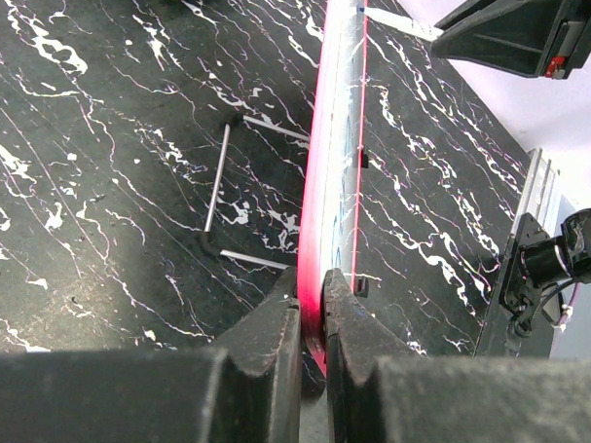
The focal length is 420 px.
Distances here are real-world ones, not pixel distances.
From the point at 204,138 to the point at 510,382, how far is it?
1.317ft

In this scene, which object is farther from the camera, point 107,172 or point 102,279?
point 107,172

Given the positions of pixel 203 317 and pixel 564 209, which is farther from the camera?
pixel 564 209

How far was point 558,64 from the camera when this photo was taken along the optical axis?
281 mm

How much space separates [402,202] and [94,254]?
35.3 cm

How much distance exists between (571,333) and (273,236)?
520 millimetres

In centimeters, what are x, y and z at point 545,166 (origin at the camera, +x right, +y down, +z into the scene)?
(47.3, -10.3, 76.5)

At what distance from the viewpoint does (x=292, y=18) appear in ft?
1.78

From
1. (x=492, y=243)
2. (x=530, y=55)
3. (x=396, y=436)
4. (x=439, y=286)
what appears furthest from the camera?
(x=492, y=243)

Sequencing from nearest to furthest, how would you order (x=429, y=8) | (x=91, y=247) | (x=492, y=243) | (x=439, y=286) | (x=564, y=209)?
(x=91, y=247), (x=439, y=286), (x=492, y=243), (x=429, y=8), (x=564, y=209)

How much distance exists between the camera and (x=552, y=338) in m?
0.59

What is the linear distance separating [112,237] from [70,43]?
0.587 feet

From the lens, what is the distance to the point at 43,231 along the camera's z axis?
0.31 meters

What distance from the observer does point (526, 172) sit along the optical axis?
2.383 feet

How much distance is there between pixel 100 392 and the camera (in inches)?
1.28

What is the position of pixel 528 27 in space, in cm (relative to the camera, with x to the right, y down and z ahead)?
(15.6, -13.0, 27.1)

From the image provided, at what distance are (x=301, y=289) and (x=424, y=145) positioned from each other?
1.747 ft

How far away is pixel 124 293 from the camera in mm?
322

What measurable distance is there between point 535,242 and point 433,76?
313 millimetres

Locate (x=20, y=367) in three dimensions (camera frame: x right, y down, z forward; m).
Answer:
(-0.022, 0.012, 0.034)

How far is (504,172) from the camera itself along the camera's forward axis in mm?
686

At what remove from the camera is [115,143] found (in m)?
0.36

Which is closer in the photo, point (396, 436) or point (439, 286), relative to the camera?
point (396, 436)
